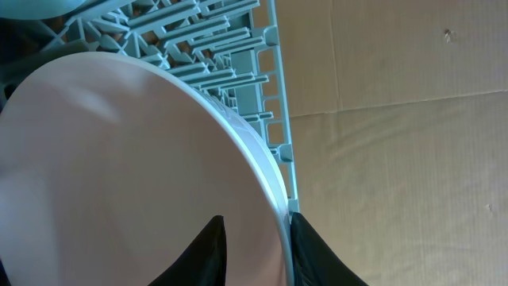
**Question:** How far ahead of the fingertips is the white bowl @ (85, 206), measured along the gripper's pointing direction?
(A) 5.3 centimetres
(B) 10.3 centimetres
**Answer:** (A)

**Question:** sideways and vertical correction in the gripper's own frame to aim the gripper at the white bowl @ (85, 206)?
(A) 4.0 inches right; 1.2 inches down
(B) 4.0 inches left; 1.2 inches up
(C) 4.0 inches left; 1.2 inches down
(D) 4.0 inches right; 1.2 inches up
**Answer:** (C)

